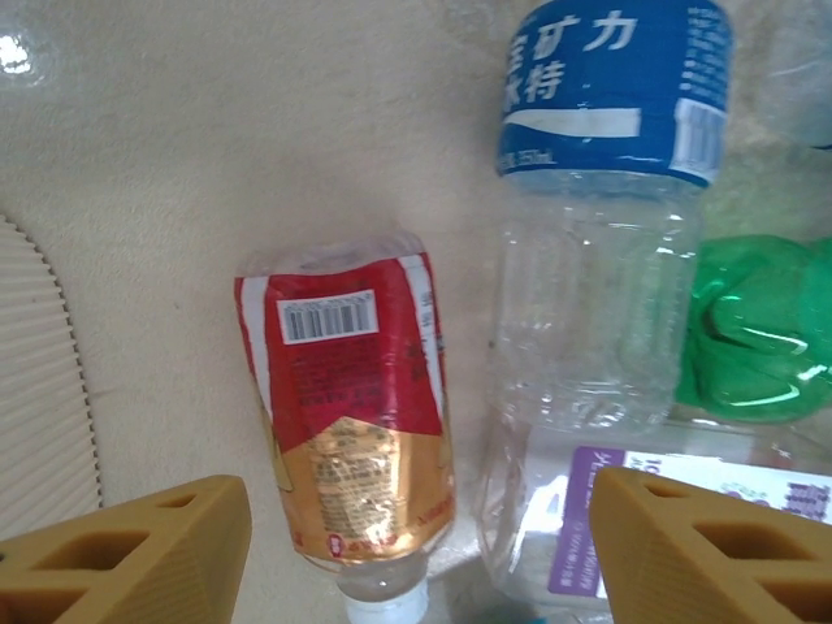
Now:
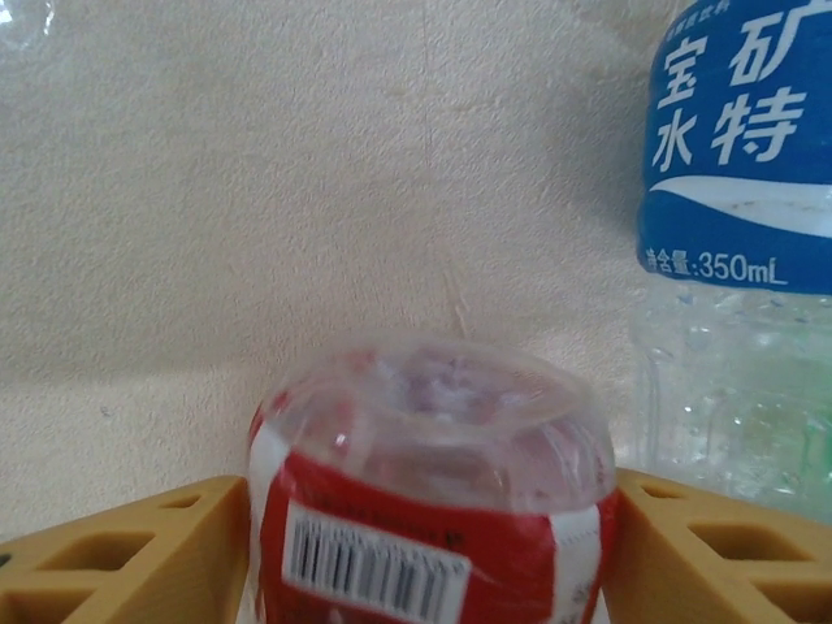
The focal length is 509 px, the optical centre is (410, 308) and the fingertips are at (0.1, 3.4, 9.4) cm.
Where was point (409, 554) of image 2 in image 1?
[344, 301]
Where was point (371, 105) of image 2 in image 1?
[335, 104]
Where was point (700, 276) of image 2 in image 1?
[519, 166]
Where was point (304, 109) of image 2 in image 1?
[295, 108]
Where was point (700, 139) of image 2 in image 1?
[522, 90]
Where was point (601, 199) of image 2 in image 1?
[485, 153]
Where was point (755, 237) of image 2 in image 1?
[542, 139]
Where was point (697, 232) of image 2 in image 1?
[518, 140]
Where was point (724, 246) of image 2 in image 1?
[529, 146]
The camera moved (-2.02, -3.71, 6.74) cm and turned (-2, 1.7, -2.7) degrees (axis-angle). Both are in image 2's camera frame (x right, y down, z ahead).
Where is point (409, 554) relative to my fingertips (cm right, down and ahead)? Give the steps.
Same point in image 1: (344, 301)
Lens distortion: small
Without the rotation = (344, 301) rotated by (2, -1.7, 2.7) degrees = (329, 280)
Disparity in y = 280 - 554 = -274 px
Pixels from centre = 280 - 308 = -28 px
Depth = (focal length × move down - pixels from centre × move ahead) / disparity = (509 × (-3.71) - (-28) × 6.74) / (-274) = (-1888.39 - (-188.72)) / (-274) = -1699.67 / (-274) = 6.2 cm
Right of the camera = (x - centre x) × depth / focal length = (409 - 410) × 6.2 / 509 = 0.0 cm
Down from the camera = (y - centre y) × depth / focal length = (554 - 308) × 6.2 / 509 = 3.0 cm
Offset = (right, down, depth) - fingertips = (0.0, 3.0, 6.2) - (0.1, 3.4, 9.4) = (-0.1, -0.4, -3.2) cm
Between the fingers? maybe
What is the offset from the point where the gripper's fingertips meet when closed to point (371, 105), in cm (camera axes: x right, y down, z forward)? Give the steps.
Same point in image 1: (335, 104)
Lens distortion: small
Without the rotation = (335, 104) rotated by (2, -1.7, 2.7) degrees = (329, 78)
Disparity in x = 329 - 371 = -42 px
Pixels from centre = 329 - 410 = -81 px
Depth = (focal length × move right - pixels from centre × move ahead) / disparity = (509 × (-2.02) - (-81) × 6.74) / (-42) = (-1028.18 - (-545.94)) / (-42) = -482.24 / (-42) = 11.5 cm
Right of the camera = (x - centre x) × depth / focal length = (371 - 410) × 11.5 / 509 = -0.9 cm
Down from the camera = (y - centre y) × depth / focal length = (105 - 308) × 11.5 / 509 = -4.6 cm
Offset = (right, down, depth) - fingertips = (-0.9, -4.6, 11.5) - (0.1, 3.4, 9.4) = (-1.0, -8.0, 2.1) cm
Between the fingers? no
